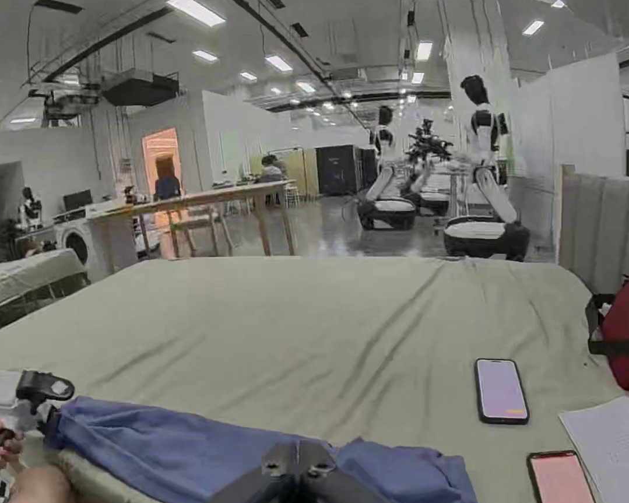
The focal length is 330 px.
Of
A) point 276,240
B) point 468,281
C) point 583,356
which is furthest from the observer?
point 276,240

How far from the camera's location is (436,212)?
4.867 meters

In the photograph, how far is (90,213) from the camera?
254.1cm

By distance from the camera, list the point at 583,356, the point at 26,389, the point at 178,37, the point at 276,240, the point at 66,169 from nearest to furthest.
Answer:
the point at 26,389, the point at 583,356, the point at 276,240, the point at 66,169, the point at 178,37

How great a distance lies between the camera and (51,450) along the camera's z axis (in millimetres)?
347

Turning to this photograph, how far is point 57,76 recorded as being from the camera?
4.541 m

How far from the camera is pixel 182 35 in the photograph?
7.161 m

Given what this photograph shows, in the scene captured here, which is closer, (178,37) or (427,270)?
(427,270)

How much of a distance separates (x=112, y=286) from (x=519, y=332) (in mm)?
1471

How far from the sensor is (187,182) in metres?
7.418

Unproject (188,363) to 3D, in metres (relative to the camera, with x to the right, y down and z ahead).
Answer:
(-0.255, 0.222, 0.607)

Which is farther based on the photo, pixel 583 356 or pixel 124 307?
pixel 124 307

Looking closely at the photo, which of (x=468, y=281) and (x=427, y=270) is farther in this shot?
(x=427, y=270)

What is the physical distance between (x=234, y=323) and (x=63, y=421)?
1.546ft

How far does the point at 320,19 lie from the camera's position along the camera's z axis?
762.0 cm

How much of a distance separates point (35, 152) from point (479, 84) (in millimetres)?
8137

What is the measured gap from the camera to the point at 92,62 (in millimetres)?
5992

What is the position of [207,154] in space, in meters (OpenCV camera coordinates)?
(-2.391, -2.275, 7.136)

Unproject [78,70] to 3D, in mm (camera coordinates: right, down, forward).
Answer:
(-5317, -4516, 5753)

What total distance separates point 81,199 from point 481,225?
787.6 centimetres

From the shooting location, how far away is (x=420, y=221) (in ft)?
15.136

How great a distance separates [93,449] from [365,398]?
42.1cm

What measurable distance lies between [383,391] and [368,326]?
232 mm
